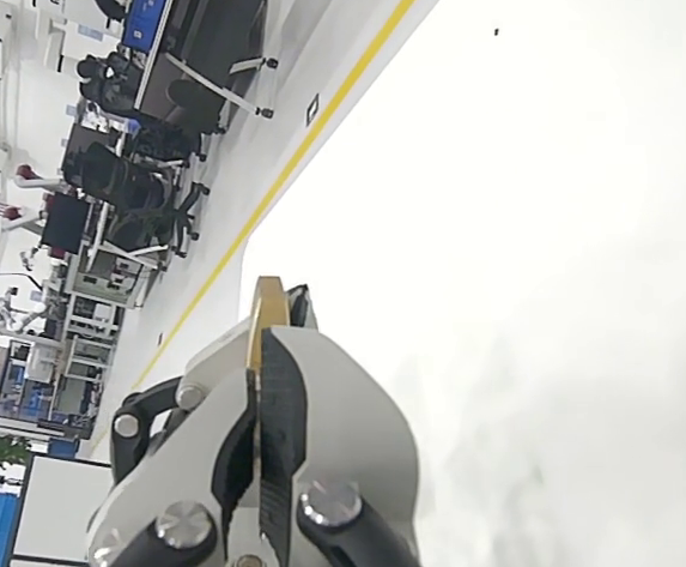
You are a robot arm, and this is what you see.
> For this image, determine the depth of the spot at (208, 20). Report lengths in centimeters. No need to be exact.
310 centimeters
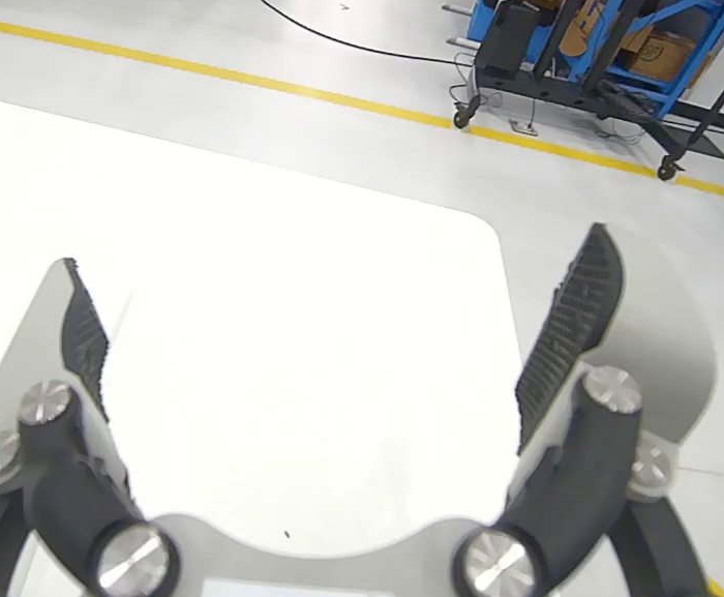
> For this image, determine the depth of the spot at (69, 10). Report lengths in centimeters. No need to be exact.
205 centimeters
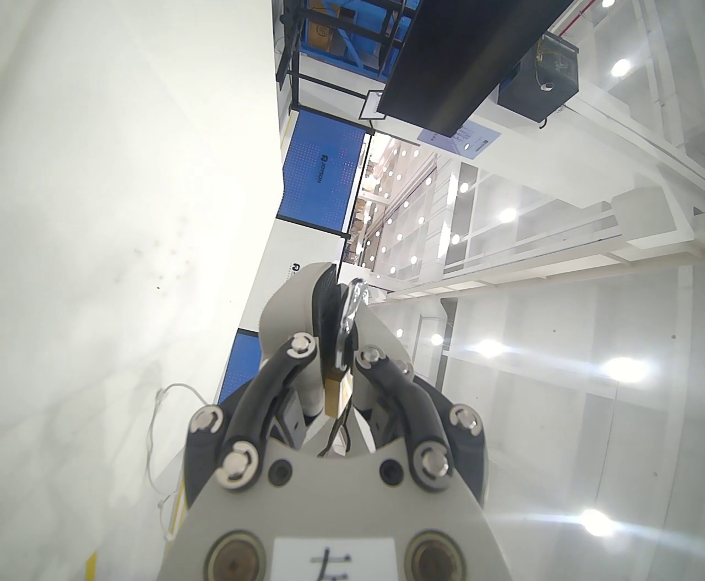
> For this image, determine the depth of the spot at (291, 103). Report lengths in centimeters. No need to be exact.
330 centimeters
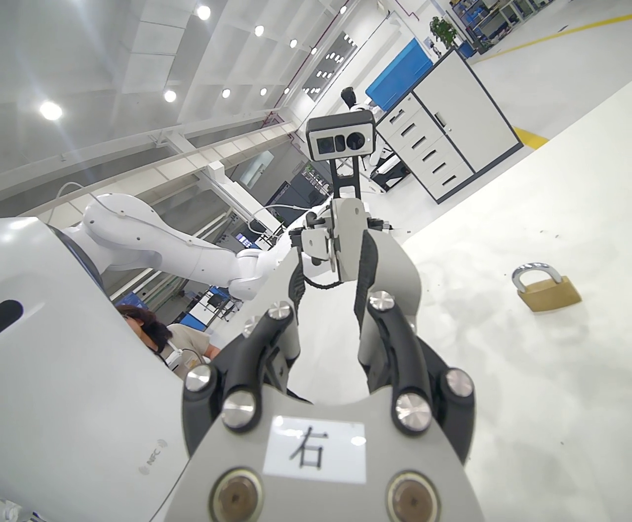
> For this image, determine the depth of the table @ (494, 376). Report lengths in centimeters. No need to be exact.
23 centimeters
